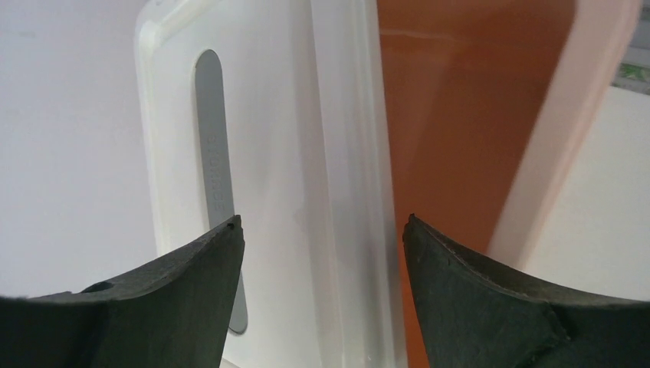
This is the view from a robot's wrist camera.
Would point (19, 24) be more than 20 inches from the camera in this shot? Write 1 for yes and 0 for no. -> 0
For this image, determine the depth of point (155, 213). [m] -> About 0.252 metres from the camera.
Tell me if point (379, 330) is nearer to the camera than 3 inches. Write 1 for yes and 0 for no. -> 0
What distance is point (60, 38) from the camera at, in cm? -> It's 32.6 centimetres away.
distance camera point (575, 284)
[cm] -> Close to 21.7 centimetres.
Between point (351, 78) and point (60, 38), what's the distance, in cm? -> Just about 35.7 centimetres.
